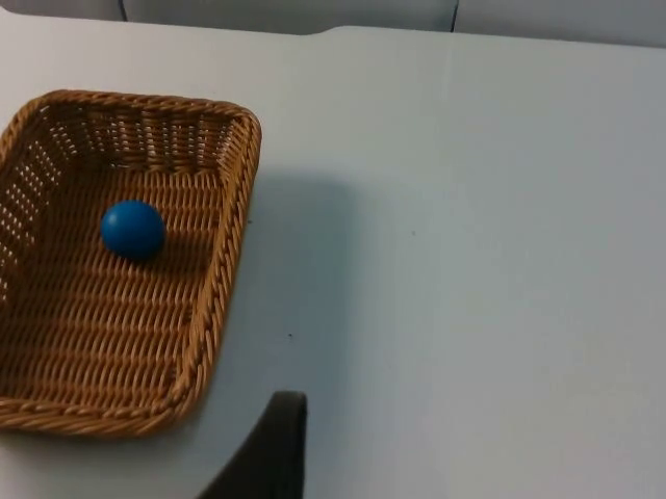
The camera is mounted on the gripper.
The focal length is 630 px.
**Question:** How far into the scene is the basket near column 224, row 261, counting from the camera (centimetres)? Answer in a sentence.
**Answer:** Measured from the camera, the basket near column 224, row 261 is 43.5 centimetres away.

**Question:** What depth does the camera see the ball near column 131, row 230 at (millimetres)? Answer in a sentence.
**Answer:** Relative to the camera, the ball near column 131, row 230 sits at a depth of 474 millimetres.

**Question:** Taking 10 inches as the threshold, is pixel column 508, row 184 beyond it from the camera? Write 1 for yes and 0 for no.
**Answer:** 1

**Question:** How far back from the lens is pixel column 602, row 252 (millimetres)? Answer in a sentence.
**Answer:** The distance between the lens and pixel column 602, row 252 is 534 millimetres.

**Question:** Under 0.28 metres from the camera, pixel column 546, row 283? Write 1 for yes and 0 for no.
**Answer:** 0

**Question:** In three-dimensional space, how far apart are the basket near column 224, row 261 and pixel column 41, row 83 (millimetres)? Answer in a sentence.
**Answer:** Pixel column 41, row 83 lies at a distance from the basket near column 224, row 261 of about 380 millimetres.

